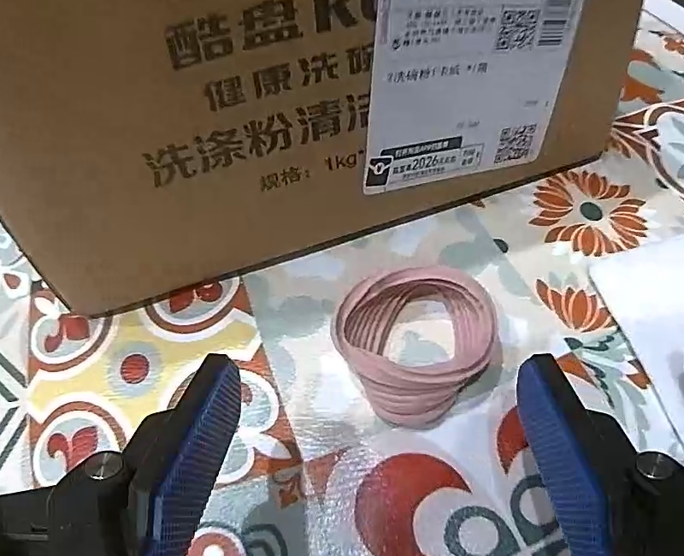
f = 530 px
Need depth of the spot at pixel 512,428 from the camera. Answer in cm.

14.4 centimetres

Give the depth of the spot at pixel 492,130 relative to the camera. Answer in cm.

17.1 centimetres

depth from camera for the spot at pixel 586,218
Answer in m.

0.190 metres

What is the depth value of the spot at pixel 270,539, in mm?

130 millimetres

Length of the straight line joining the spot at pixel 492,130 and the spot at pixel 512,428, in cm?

9.9 centimetres

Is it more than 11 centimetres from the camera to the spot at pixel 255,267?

yes

